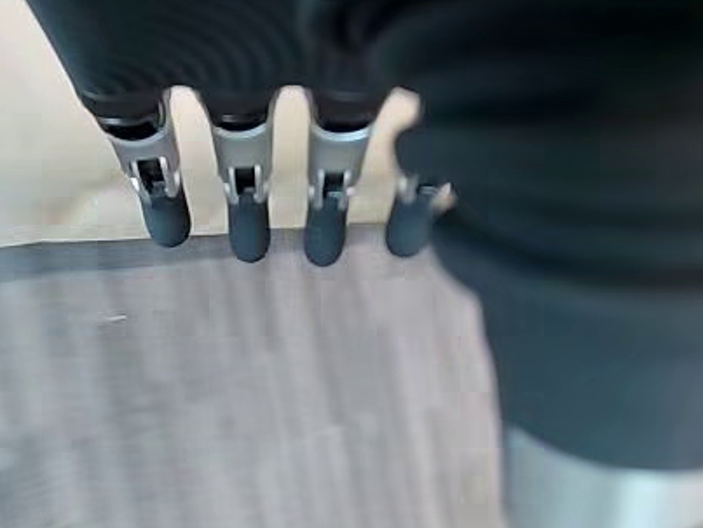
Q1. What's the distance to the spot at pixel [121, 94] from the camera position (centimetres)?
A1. The camera is 9.9 cm from the spot at pixel [121, 94].

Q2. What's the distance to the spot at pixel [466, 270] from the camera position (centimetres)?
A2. The camera is 6.9 cm from the spot at pixel [466, 270].

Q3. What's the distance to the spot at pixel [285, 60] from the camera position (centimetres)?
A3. The camera is 8.4 cm from the spot at pixel [285, 60].

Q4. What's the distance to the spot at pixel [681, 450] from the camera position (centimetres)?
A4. The camera is 6.4 cm from the spot at pixel [681, 450].

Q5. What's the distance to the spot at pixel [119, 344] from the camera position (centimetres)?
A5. The camera is 61.0 cm from the spot at pixel [119, 344].

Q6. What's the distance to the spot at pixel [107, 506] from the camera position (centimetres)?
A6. The camera is 55.8 cm from the spot at pixel [107, 506].

